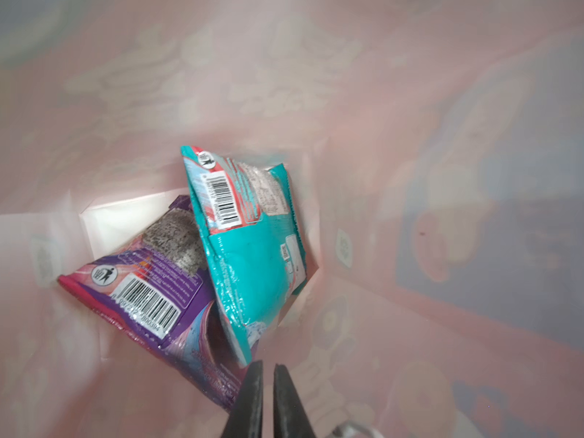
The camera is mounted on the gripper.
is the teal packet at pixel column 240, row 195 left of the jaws yes
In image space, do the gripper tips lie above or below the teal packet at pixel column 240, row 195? below
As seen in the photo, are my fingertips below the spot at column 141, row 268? yes
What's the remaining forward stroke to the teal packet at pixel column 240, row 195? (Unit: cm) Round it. approximately 10 centimeters
